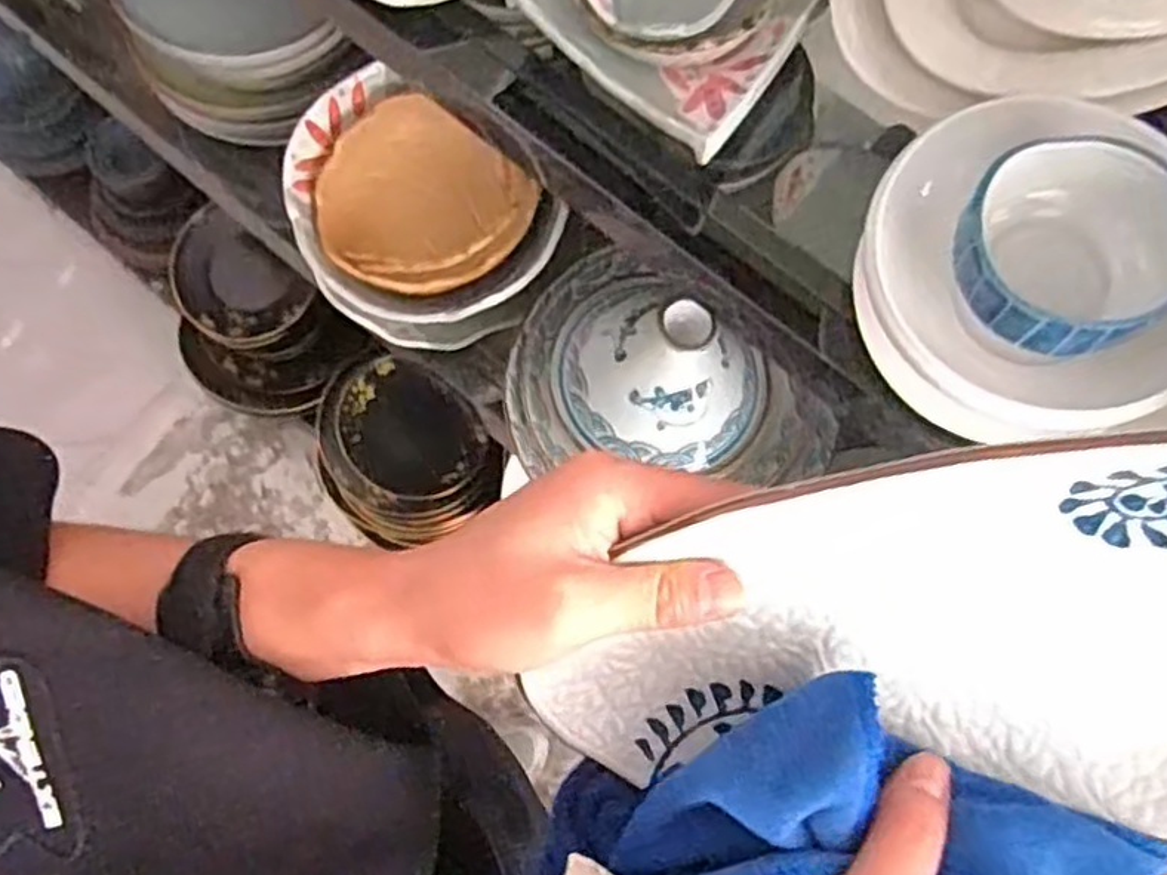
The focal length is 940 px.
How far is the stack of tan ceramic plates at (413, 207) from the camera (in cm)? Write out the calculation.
Edge pixels: (335, 136), (502, 264)
Actual span ≈ 19.9 cm
Apparent span = √((502 - 335)² + (264 - 136)²) = 210 px
Depth = focal length × actual span / apparent span = 940 × 19.9 / 210 = 89.1 cm
